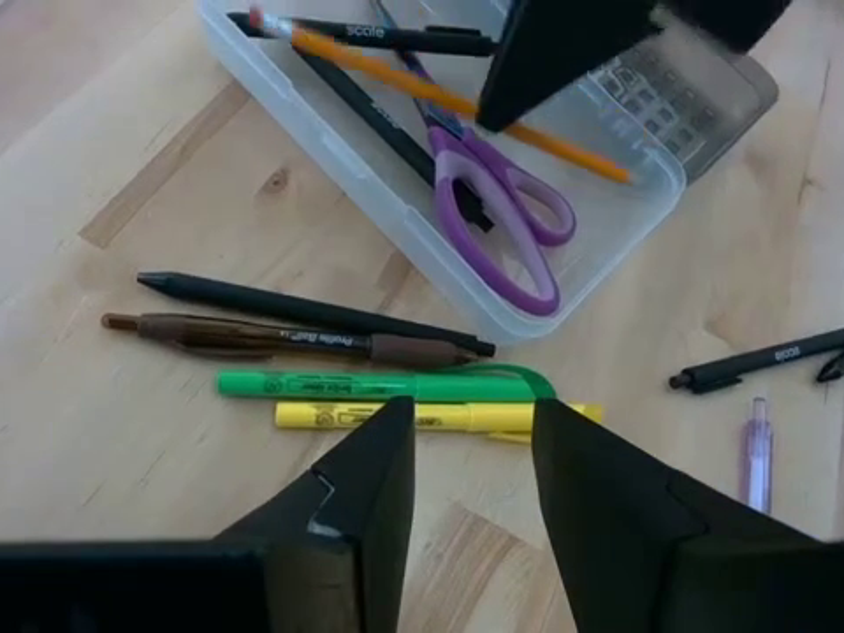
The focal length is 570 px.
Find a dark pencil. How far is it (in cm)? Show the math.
Location: (194, 289)
Edge pixels: (137, 277), (494, 350)
Apparent span = √((494 − 137)² + (350 − 277)²) = 364 px
True span ≈ 14.8 cm
Depth = focal length × true span ÷ apparent span = 570 × 14.8 ÷ 364 = 23.2 cm
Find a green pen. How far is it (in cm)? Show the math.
Location: (431, 387)
Edge pixels: (217, 385), (531, 388)
Apparent span = √((531 − 217)² + (388 − 385)²) = 314 px
True span ≈ 12.8 cm
Depth = focal length × true span ÷ apparent span = 570 × 12.8 ÷ 314 = 23.2 cm
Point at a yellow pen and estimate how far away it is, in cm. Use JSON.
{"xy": [502, 419], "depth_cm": 23.6}
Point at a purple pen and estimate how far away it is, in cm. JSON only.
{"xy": [760, 436], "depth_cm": 27.7}
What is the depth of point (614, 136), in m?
0.307
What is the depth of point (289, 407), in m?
0.216
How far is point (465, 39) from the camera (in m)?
0.288
